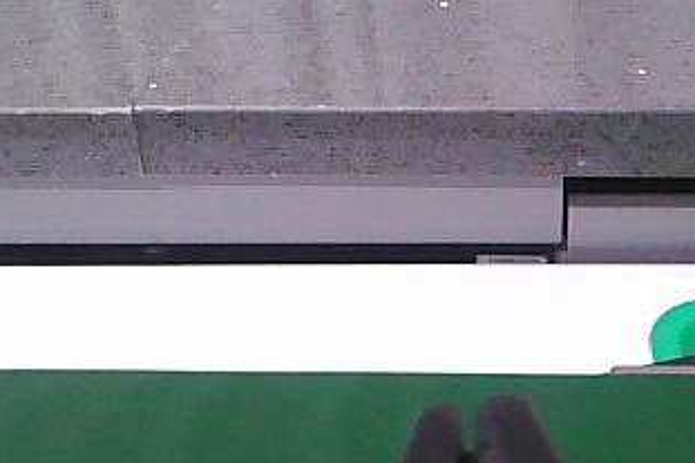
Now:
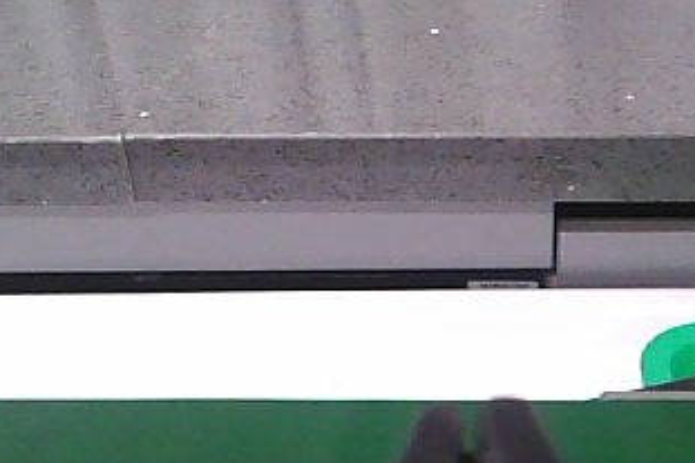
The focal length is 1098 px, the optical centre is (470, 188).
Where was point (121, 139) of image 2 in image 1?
[130, 111]
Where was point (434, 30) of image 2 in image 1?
[444, 3]
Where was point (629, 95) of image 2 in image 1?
[641, 69]
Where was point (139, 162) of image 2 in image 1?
[148, 133]
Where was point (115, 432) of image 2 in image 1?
[123, 402]
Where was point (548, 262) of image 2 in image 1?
[558, 237]
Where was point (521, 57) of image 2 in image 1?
[532, 31]
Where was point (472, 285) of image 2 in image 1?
[481, 259]
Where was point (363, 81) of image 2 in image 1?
[372, 54]
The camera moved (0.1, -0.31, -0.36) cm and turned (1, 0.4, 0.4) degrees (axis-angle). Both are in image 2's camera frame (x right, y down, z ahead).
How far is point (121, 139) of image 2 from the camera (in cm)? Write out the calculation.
In image 1: (130, 111)
Lens distortion: small
Without the rotation = (130, 111) rotated by (-1, -0.4, -0.4) degrees = (121, 132)
Disparity in y = 132 − 139 = -7 px, too small to triangulate
Depth by eye ≈ 56.5 cm
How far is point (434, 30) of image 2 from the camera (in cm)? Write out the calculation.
In image 1: (444, 3)
Lens distortion: small
Without the rotation = (444, 3) rotated by (-1, -0.4, -0.4) degrees = (435, 23)
Disparity in y = 23 − 30 = -7 px, too small to triangulate
Depth by eye ≈ 71.6 cm
